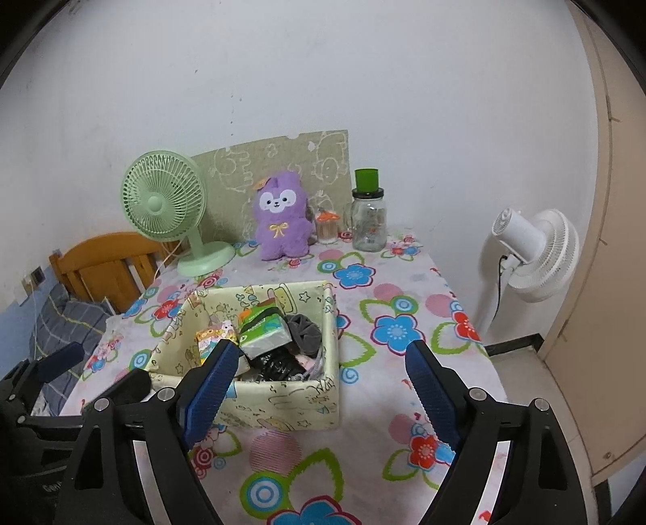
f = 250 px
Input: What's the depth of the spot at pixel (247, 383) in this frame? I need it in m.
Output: 0.19
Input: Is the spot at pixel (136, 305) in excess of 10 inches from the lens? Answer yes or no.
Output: Yes
